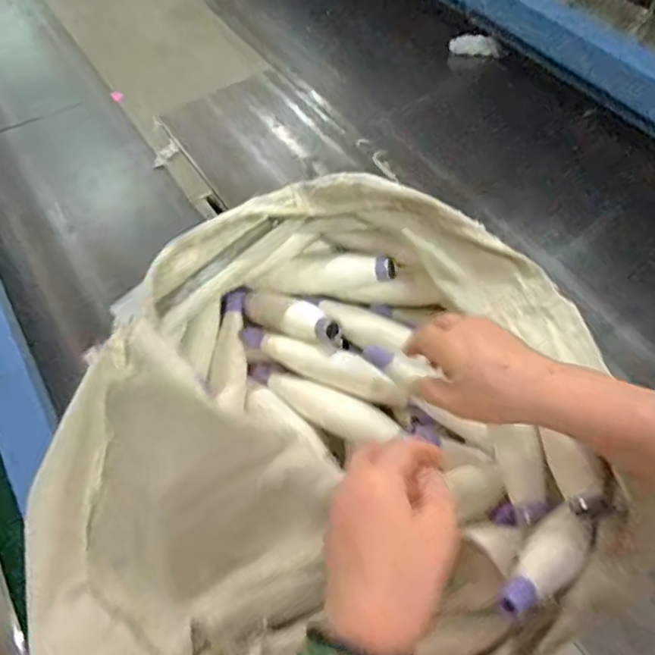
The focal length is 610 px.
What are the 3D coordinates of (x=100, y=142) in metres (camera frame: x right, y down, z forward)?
(-0.865, -0.703, 2.306)

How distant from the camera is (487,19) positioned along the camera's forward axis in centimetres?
220.9

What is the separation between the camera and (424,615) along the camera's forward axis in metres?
0.288

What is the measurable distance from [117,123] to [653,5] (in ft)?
6.483

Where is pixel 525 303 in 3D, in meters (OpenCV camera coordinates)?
(0.167, -0.020, 0.509)

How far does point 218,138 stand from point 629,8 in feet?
4.920

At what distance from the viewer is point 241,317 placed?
0.653 meters

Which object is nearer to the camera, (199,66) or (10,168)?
(10,168)

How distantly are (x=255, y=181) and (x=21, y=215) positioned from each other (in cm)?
76.7

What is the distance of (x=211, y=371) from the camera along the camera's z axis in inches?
23.84

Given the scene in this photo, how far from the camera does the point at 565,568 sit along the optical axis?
395mm

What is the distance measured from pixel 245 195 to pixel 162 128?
1.580 ft

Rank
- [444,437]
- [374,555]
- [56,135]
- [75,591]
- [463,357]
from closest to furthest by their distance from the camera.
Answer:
[374,555] < [463,357] < [75,591] < [444,437] < [56,135]

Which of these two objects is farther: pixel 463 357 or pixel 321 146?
pixel 321 146

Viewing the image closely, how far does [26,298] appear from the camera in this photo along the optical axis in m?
1.694

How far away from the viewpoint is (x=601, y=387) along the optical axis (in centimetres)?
37.0

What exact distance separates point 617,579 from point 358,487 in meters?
0.219

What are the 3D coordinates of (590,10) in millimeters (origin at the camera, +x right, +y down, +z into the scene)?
(933, -1126, 2150)

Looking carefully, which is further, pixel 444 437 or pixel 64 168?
pixel 64 168

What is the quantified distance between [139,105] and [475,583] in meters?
2.346

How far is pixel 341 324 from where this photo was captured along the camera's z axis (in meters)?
0.631

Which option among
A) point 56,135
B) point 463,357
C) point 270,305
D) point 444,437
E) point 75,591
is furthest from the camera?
point 56,135

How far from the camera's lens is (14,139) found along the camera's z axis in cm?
215.6
